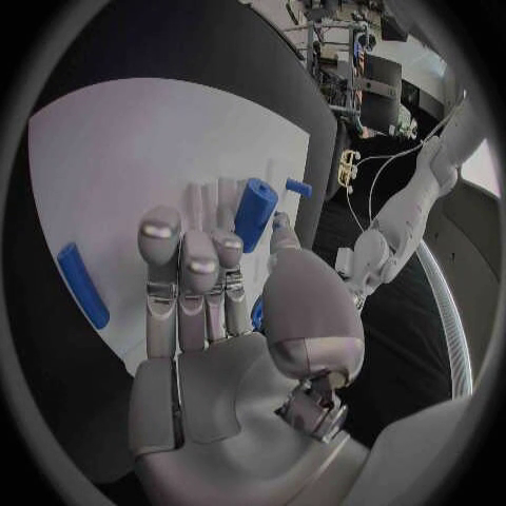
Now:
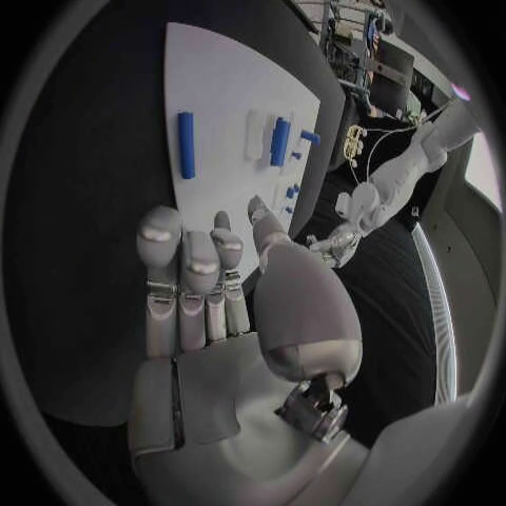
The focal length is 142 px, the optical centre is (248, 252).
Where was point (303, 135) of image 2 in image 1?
[289, 186]
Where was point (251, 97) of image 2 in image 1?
[184, 164]
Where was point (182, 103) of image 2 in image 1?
[62, 233]
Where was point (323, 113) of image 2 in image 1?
[313, 148]
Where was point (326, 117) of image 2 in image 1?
[318, 152]
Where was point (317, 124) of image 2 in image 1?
[308, 165]
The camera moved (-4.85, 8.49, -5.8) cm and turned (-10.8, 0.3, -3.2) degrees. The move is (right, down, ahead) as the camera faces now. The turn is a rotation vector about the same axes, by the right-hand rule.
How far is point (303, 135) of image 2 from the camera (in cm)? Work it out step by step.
Match in image 1: (289, 186)
Lens distortion: too large to triangulate
Depth ≈ 25.8 cm
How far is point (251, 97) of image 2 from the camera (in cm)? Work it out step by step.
Match in image 1: (184, 164)
Lens distortion: too large to triangulate
Depth ≈ 13.8 cm
